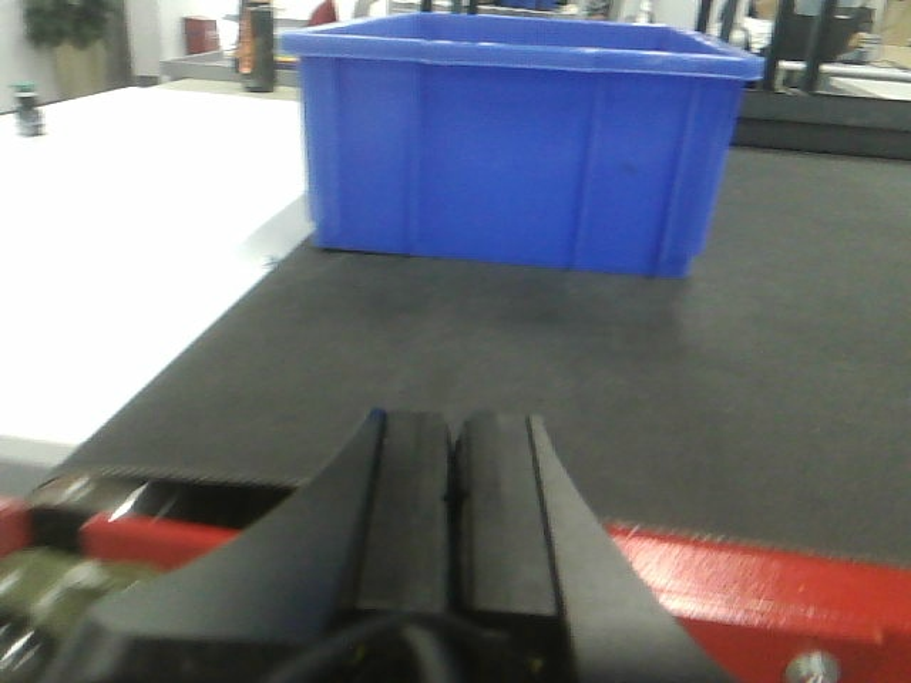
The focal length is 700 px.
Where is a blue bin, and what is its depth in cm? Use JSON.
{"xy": [551, 143], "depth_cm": 53.1}
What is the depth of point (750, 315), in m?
0.516
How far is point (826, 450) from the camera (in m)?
0.367
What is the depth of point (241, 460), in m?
0.340
